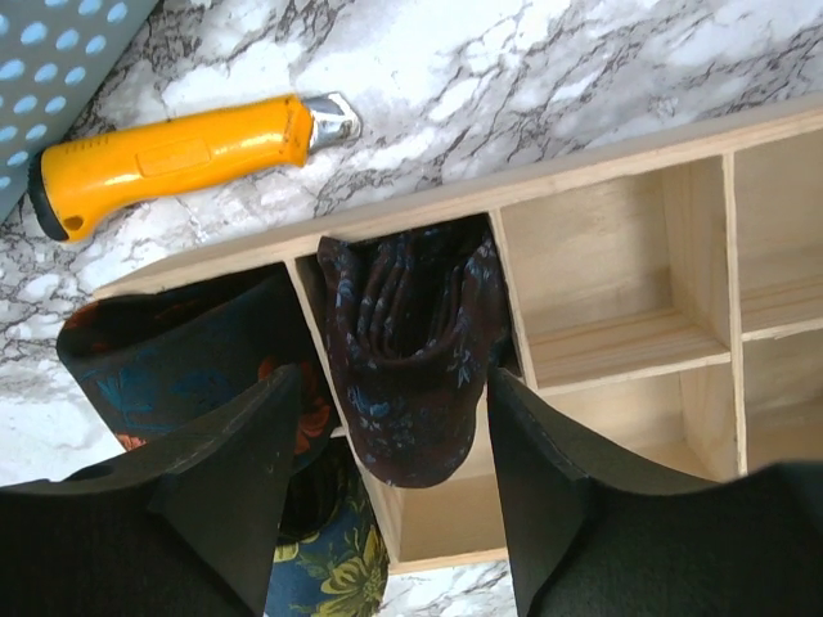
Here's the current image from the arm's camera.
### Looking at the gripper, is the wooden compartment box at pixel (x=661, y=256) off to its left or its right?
right

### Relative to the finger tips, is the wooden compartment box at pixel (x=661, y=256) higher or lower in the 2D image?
Higher.

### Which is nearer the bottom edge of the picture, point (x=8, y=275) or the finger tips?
The finger tips.

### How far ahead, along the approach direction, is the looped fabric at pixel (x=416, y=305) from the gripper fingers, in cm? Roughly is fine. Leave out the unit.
3

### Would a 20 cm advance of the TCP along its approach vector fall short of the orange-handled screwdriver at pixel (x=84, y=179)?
No.

